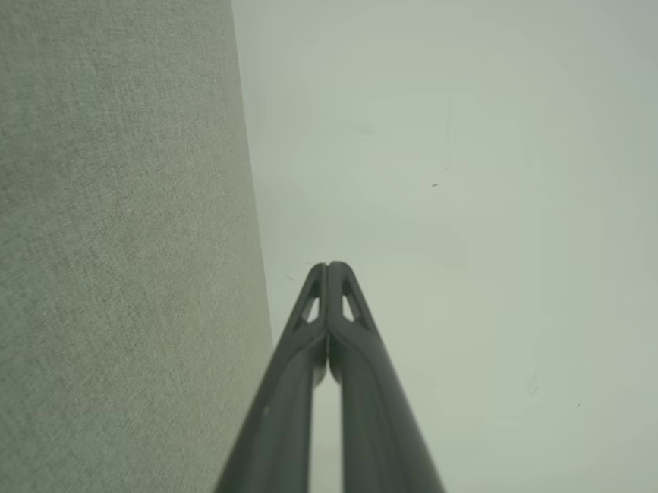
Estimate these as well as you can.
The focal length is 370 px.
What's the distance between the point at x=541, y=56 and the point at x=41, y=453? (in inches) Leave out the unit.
23.2
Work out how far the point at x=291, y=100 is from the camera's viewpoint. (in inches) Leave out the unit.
20.3
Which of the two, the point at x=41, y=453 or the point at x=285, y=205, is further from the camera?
point at x=285, y=205
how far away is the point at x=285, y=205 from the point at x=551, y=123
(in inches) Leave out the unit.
14.6
